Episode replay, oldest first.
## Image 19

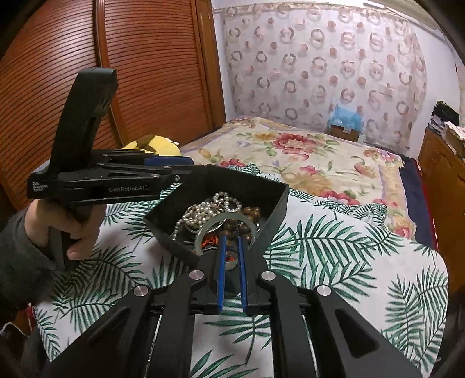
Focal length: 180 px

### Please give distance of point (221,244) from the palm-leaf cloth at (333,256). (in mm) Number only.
153

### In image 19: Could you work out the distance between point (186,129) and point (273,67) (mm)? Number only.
1286

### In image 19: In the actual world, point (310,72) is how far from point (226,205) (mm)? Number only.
1890

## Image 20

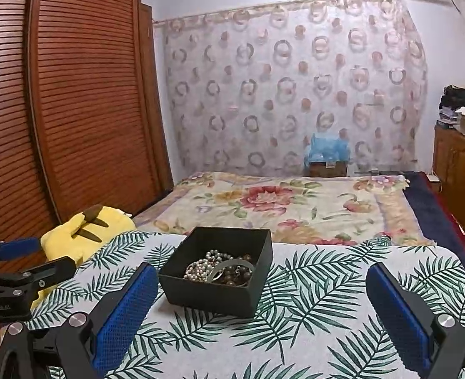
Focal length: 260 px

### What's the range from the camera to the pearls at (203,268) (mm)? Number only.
370

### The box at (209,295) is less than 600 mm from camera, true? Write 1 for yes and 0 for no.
1

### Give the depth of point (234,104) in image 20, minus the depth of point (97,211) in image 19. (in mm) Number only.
2014

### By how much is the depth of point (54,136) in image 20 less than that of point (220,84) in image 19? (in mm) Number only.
998

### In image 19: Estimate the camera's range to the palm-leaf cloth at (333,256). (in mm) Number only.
181

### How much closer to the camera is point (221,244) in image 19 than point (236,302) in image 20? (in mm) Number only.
176

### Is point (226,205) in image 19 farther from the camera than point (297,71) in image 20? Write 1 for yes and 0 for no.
0

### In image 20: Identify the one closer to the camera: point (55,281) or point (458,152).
point (55,281)

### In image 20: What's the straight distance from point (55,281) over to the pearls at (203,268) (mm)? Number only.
240

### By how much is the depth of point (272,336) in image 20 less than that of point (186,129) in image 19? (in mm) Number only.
869

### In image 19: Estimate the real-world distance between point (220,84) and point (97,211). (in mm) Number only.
2136

